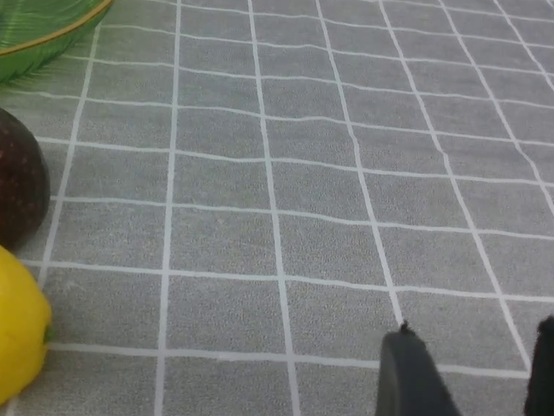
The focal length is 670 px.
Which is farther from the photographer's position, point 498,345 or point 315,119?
point 315,119

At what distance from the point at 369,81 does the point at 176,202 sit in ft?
0.55

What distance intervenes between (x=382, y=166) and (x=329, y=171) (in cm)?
3.0

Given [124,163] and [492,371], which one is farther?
[124,163]

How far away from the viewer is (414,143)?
14.68 inches

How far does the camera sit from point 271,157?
0.34 meters

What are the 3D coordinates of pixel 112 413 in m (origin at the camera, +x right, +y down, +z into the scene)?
(-0.056, 0.070, 0.223)

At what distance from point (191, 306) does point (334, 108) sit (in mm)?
168

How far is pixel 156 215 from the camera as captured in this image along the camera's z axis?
29.5 centimetres

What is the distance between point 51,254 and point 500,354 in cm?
18.6

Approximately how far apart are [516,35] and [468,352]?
0.974 feet

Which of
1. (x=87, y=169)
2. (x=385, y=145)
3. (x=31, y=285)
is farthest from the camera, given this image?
(x=385, y=145)

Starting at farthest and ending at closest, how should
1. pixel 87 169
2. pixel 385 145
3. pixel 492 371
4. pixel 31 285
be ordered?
pixel 385 145
pixel 87 169
pixel 492 371
pixel 31 285

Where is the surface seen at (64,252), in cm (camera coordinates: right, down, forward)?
(-8.8, 1.8, 26.9)

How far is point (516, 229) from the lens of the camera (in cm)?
33.4

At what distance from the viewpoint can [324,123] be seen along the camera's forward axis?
0.37 m

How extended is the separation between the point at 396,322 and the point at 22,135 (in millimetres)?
167

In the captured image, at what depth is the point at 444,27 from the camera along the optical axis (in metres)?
0.48

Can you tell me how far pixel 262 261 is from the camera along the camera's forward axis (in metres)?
0.29

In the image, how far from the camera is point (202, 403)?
0.762 feet

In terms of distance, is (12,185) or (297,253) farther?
(297,253)

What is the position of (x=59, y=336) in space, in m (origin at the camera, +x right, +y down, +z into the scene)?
(-0.080, 0.048, 0.240)

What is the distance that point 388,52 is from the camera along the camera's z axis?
444 millimetres
